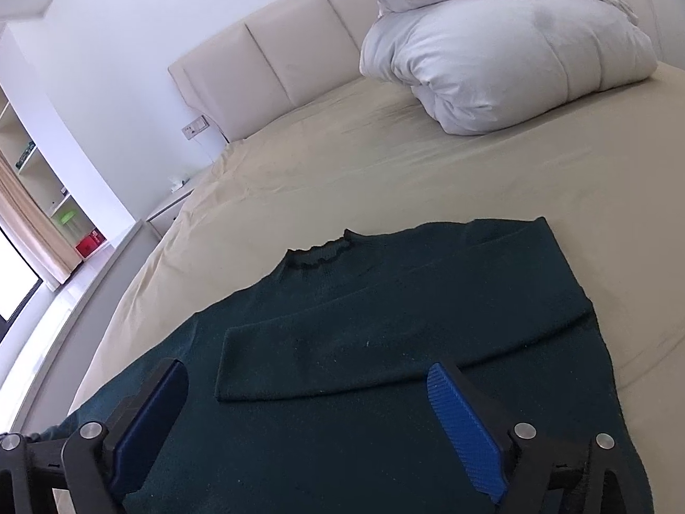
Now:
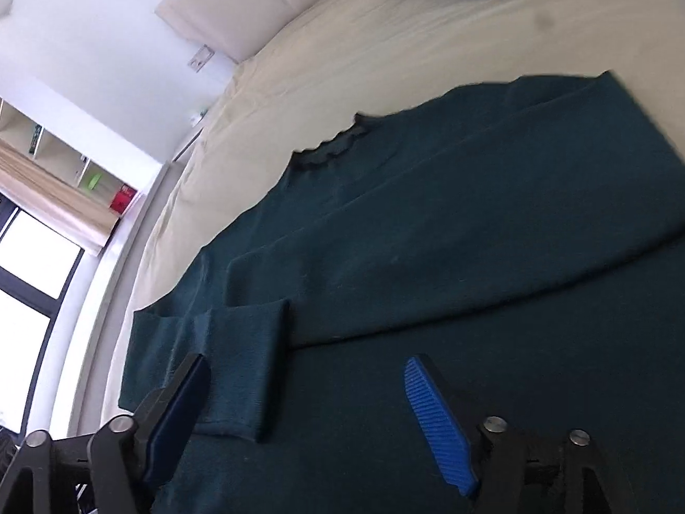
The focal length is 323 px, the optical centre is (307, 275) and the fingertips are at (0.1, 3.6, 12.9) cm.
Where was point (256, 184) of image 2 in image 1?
[249, 269]
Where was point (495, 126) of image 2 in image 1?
[453, 256]
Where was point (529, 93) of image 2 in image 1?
[479, 232]
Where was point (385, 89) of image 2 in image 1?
[371, 212]
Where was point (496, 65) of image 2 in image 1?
[460, 207]
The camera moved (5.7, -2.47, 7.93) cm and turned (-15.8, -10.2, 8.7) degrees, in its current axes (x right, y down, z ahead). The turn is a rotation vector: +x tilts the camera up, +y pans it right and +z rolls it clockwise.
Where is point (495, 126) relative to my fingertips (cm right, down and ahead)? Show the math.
In image 1: (453, 256)
Lens distortion: too large to triangulate
Depth by eye ≈ 15.2 cm
Right of the camera ≈ 11.1 cm
Down from the camera ≈ -8.8 cm
From the fingertips = (right, down, depth) - fingertips = (11.1, -8.8, 15.2) - (0.1, 3.6, 12.9) = (11.0, -12.4, 2.3) cm
Would closing now pinch that exact spot? no
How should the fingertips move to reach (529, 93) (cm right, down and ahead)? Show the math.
In image 1: (479, 232)
Lens distortion: too large to triangulate
Depth by eye ≈ 14.2 cm
Right of the camera ≈ 13.9 cm
Down from the camera ≈ -11.4 cm
From the fingertips = (right, down, depth) - fingertips = (13.9, -11.4, 14.2) - (0.1, 3.6, 12.9) = (13.8, -15.0, 1.3) cm
Would closing now pinch that exact spot? no
